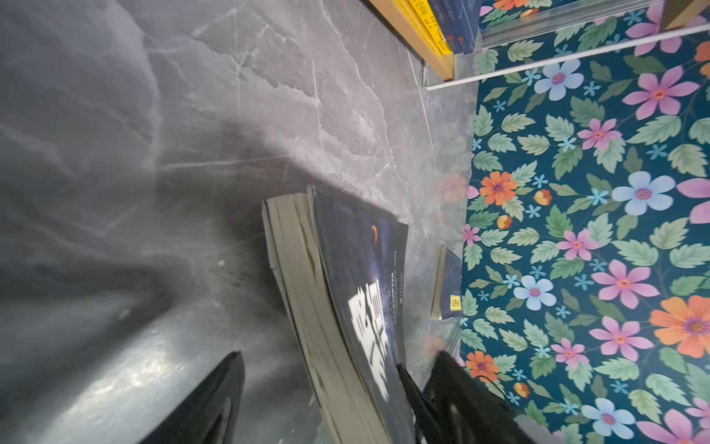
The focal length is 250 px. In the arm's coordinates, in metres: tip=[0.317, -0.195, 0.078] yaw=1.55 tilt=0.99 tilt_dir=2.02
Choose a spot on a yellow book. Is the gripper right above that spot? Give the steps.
Yellow book: at (430, 23)
Spot straight below the gripper: (237, 320)
Gap right in the image ≈ 0.140 m
Gap up in the image ≈ 0.192 m
Image right, in the arm's axes = (cos(yaw), sin(yaw)) = (cos(1.55), sin(1.55)) = (0.021, 1.000)
Image up, in the arm's axes = (-sin(yaw), cos(yaw)) = (-1.000, 0.021)
Move = gap right · image right + gap up · image up = 0.140 · (0.021, 1.000) + 0.192 · (-1.000, 0.021) = (-0.189, 0.144) m
Goal = tip + move = (0.317, -0.195) + (-0.189, 0.144) = (0.128, -0.051) m
Distance to move = √((-0.189)² + 0.144²) = 0.238 m
Lined up (within 0.02 m)? 0.238 ≥ 0.02, so no
